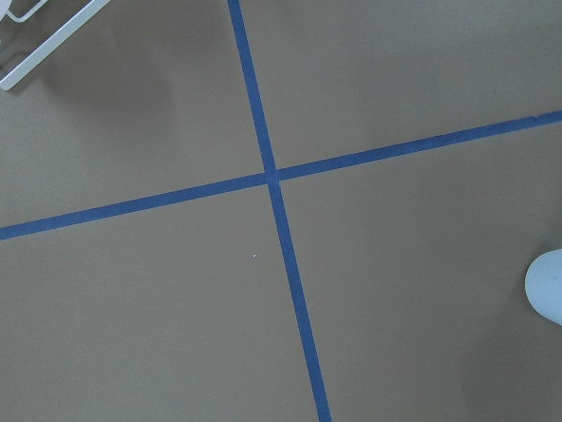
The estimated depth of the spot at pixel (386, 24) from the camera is 386mm.
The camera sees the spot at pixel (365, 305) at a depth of 367mm.
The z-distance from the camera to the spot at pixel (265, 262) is 367mm.
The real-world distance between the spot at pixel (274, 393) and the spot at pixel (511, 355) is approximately 198mm.
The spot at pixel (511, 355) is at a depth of 367mm.
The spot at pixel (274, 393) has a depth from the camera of 359mm.
